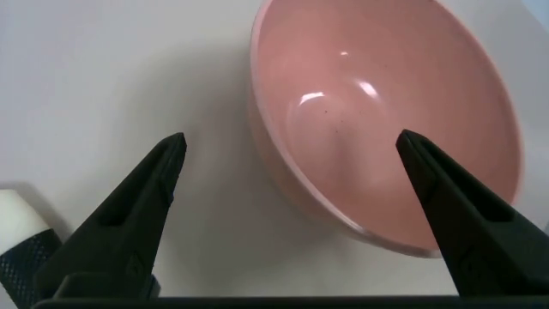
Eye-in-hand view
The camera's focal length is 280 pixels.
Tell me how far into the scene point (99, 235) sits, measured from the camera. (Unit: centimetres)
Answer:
7.4 cm
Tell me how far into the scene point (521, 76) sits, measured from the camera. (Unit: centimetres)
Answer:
32.3 cm
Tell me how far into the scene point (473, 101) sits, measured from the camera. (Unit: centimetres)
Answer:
16.7 cm
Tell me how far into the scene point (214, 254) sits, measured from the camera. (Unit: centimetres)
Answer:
15.7 cm
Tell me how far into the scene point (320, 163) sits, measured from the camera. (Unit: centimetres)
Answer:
18.3 cm
